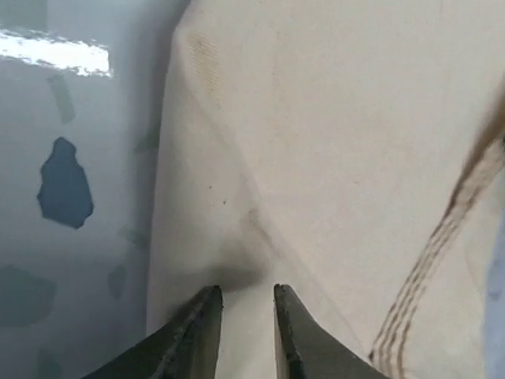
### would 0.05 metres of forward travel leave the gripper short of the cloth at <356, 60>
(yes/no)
Yes

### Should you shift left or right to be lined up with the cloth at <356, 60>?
Right

